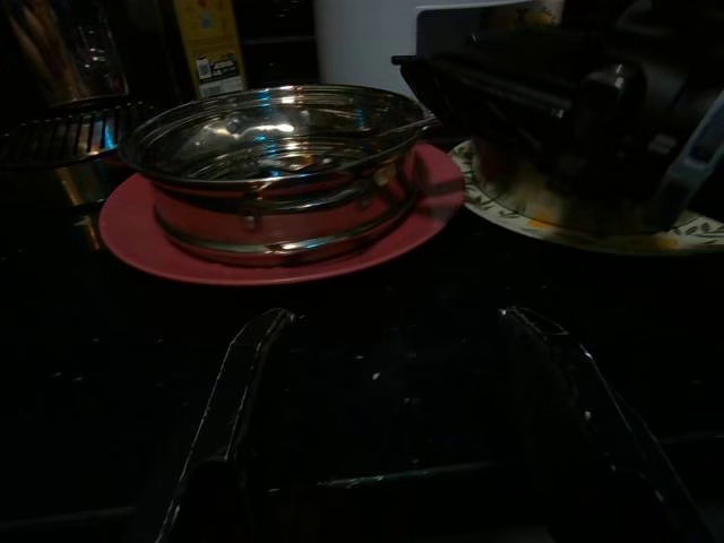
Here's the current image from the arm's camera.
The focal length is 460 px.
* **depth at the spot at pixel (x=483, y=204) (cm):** 27.5
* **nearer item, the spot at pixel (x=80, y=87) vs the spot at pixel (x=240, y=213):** spot at pixel (x=240, y=213)
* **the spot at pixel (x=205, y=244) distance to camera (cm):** 22.3
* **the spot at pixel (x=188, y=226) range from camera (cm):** 22.4
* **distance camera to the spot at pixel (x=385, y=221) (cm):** 23.5
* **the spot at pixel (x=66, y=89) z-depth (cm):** 36.5
